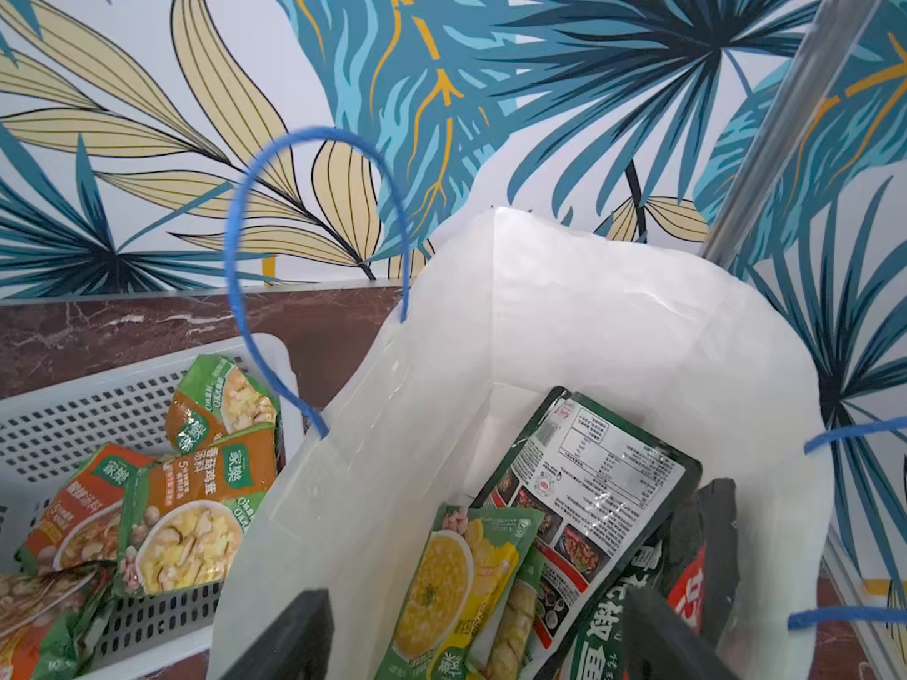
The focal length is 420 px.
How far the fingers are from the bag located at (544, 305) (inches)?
Something like 10.2in.
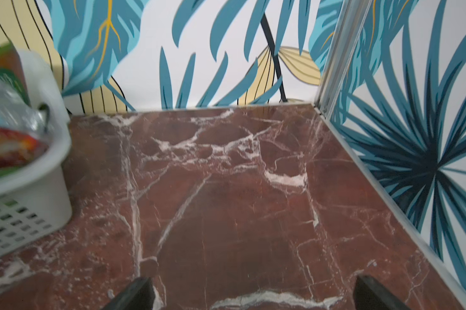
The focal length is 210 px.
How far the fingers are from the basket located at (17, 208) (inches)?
Something like 8.5in.
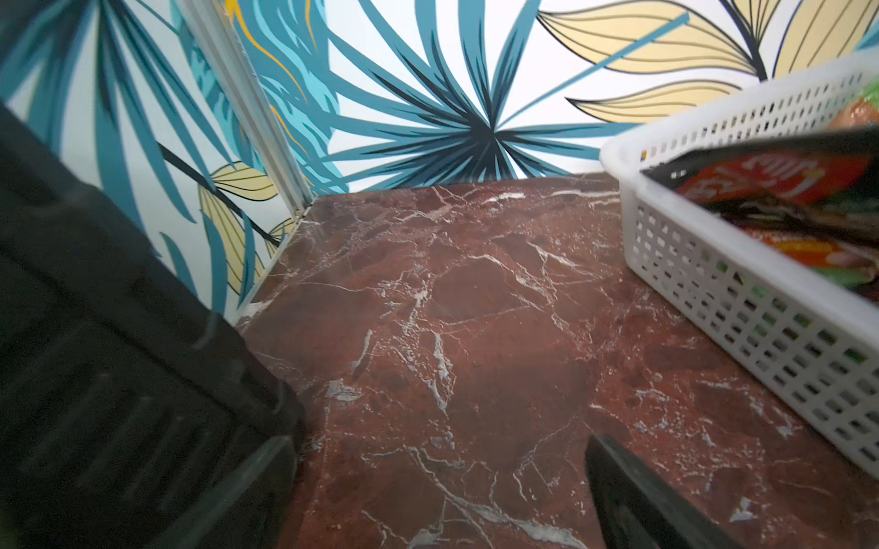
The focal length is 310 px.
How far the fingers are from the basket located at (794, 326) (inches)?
Something like 7.9in.
